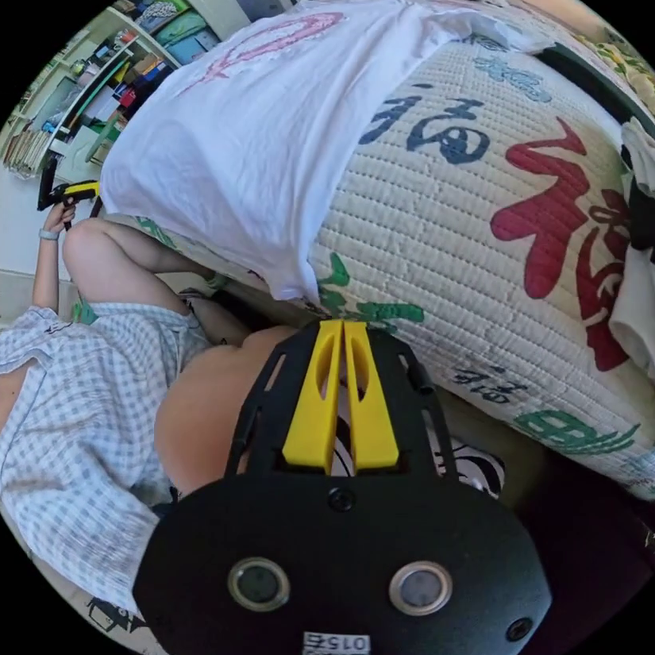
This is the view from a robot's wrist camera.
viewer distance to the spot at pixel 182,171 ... 16.0 cm
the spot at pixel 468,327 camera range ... 11.8 cm
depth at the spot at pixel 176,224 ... 21.6 cm
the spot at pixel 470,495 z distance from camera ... 4.0 cm
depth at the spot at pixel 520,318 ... 9.7 cm
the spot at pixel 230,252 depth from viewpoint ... 19.7 cm
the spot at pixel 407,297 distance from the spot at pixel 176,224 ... 26.5 cm
